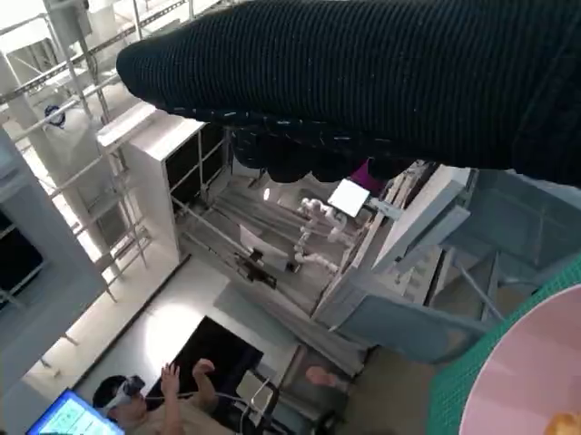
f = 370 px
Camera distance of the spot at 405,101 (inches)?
Depth: 2.6 in.
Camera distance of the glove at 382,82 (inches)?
Depth: 2.6 in.
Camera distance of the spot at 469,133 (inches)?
Depth: 2.5 in.
